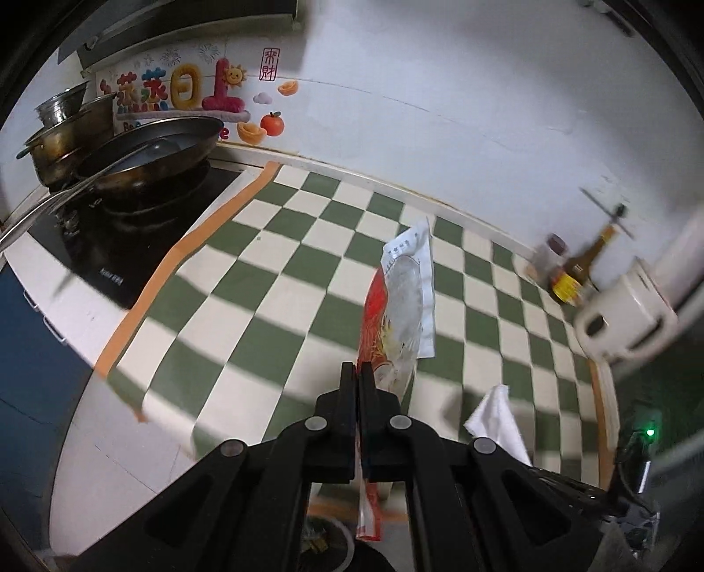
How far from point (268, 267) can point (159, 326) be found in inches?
8.56

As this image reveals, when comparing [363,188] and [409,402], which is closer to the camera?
[409,402]

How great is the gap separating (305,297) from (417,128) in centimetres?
45.5

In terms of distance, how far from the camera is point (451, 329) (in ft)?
1.562

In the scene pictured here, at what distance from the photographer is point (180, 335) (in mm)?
336

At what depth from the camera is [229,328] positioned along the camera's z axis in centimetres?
36.9

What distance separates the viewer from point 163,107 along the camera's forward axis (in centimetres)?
52.7

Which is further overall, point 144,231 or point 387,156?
point 387,156

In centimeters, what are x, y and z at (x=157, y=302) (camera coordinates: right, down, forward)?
(-31.8, 0.5, 34.9)

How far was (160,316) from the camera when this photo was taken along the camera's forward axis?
0.339 metres

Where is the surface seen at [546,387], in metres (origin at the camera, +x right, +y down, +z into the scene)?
(0.405, 0.187, 0.441)

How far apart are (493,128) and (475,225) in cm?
27.4

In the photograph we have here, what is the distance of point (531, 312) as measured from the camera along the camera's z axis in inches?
22.75

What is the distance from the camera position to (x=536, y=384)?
0.440 meters

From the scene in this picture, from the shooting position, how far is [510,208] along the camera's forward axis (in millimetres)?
594

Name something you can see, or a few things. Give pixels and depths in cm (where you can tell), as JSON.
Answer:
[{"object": "green-and-white checkered table", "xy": [281, 282], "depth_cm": 44.9}, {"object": "red-and-clear plastic food bag", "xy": [397, 308]}]

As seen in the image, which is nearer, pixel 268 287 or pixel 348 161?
pixel 268 287

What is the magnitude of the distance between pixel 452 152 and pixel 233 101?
58.7cm
